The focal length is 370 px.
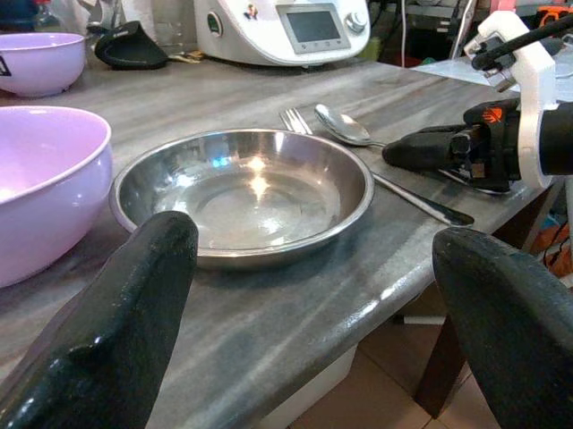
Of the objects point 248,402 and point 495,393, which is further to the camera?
point 248,402

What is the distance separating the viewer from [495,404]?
0.246ft

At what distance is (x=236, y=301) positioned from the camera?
0.185 metres

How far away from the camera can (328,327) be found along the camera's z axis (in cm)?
17.5

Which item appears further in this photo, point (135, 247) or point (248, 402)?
point (248, 402)

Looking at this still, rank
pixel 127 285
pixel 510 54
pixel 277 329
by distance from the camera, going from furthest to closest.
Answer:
pixel 510 54 > pixel 277 329 > pixel 127 285

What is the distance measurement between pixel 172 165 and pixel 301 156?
96mm

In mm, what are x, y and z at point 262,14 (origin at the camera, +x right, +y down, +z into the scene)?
(-41, -305, 550)

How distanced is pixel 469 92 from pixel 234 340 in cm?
51.1

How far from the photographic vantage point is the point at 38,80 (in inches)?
17.51

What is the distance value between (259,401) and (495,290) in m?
0.108

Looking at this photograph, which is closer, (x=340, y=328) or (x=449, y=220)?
(x=340, y=328)

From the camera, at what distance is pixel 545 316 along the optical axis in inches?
2.45

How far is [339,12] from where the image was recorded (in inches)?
24.58

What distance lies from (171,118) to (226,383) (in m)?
0.333

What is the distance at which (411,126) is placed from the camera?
1.312 feet

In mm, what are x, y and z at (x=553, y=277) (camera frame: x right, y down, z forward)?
(50, 12, 69)

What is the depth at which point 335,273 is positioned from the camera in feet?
0.673

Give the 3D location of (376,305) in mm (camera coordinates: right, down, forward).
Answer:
(45, 47, 188)

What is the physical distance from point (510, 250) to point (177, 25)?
0.750 metres

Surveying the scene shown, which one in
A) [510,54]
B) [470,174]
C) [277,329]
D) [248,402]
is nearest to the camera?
[248,402]

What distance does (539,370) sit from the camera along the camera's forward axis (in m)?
0.063
